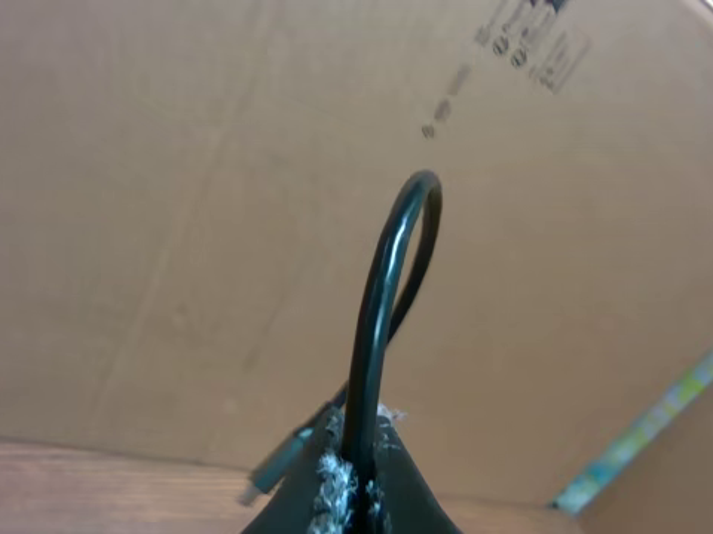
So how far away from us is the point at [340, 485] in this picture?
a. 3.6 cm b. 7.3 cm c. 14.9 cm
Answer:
b. 7.3 cm
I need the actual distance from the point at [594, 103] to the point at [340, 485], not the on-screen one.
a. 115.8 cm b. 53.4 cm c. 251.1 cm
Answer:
b. 53.4 cm
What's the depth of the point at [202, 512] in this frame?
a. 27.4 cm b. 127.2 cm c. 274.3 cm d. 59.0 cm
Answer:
d. 59.0 cm
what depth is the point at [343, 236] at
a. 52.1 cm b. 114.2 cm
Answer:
a. 52.1 cm
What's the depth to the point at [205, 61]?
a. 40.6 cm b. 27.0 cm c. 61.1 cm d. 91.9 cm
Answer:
a. 40.6 cm
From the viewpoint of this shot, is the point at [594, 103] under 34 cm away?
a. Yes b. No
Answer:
b. No
